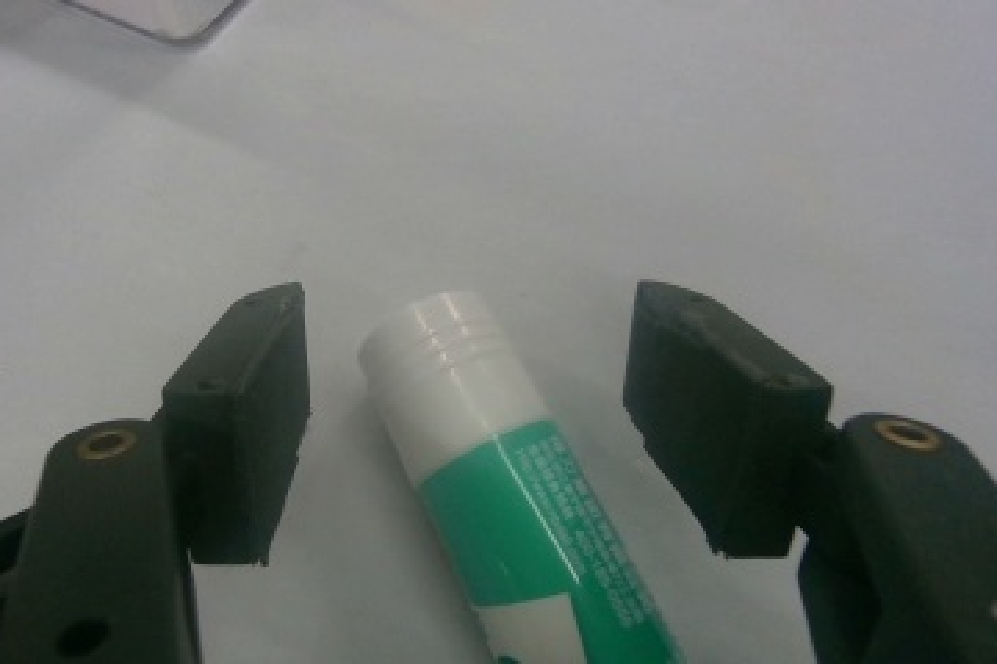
The white cap @ (452, 391) width? I need it in mm. Answer in JSON.
Answer:
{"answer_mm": 25}
